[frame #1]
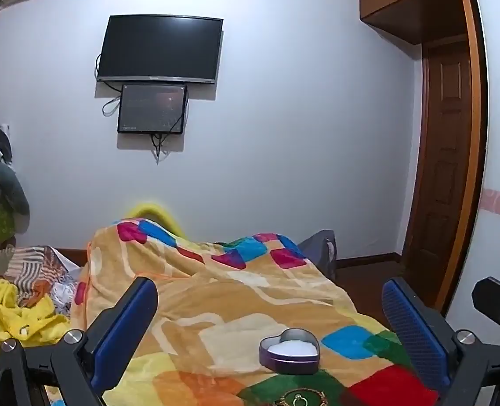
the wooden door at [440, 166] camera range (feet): 5.7
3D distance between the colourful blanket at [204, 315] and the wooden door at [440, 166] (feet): 6.8
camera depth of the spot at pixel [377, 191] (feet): 6.7
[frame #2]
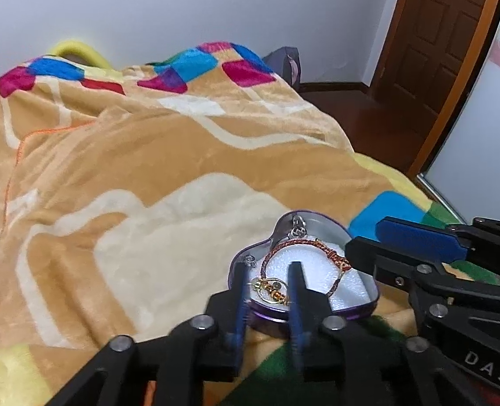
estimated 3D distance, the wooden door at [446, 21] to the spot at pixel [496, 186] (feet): 3.9
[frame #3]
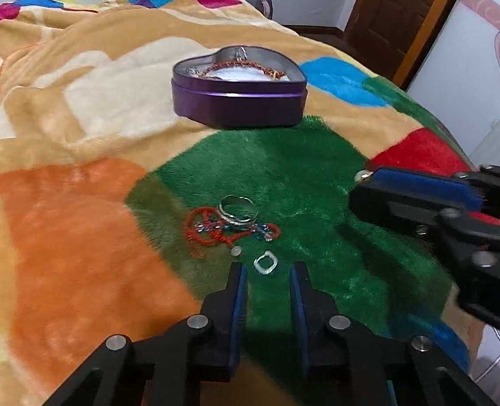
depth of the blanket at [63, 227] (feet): 0.3
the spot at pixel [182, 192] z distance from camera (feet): 0.5
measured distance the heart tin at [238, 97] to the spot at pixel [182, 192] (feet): 0.2
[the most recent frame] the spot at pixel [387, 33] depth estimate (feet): 4.8
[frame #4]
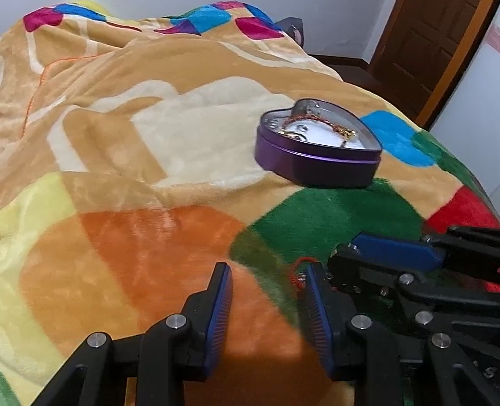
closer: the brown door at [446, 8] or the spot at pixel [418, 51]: brown door at [446, 8]
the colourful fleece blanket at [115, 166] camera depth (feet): 0.6
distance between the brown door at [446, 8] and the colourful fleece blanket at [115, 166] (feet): 6.8
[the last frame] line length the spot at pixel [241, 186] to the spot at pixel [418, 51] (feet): 6.7
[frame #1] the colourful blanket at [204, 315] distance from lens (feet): 1.6
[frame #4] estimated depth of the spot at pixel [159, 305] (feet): 0.3
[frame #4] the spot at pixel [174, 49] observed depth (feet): 0.9
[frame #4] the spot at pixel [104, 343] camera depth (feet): 0.2
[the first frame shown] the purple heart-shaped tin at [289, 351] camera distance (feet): 1.3
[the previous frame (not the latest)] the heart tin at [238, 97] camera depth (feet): 0.5
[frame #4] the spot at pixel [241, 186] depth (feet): 0.6
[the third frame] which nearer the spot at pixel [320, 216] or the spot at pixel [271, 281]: spot at pixel [271, 281]
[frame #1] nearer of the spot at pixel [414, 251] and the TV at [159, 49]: TV at [159, 49]
